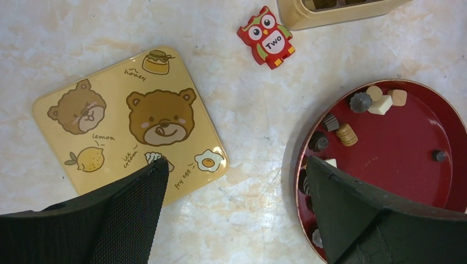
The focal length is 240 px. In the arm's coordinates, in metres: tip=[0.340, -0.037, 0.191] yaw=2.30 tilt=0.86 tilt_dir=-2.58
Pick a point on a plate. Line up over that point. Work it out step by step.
Plate: at (125, 118)
Where the gripper would land: (212, 144)
Offset right in the picture: about -0.104 m
Offset up in the picture: about 0.032 m
Picture right, in the arm's axes = (cos(yaw), sin(yaw)) = (cos(2.30), sin(2.30)) = (-0.666, 0.746)
Picture up, in the arm's axes = (-sin(yaw), cos(yaw)) = (-0.746, -0.666)
Move = offset right * picture right + offset up * picture up = -0.104 * (-0.666, 0.746) + 0.032 * (-0.746, -0.666) = (0.045, -0.099) m
Goal = tip + move = (0.340, -0.037) + (0.045, -0.099) = (0.385, -0.136) m
Length of the move = sqrt(0.045^2 + (-0.099)^2) = 0.109 m
Lined up before moving (within 0.02 m)? 0.109 >= 0.02, so no
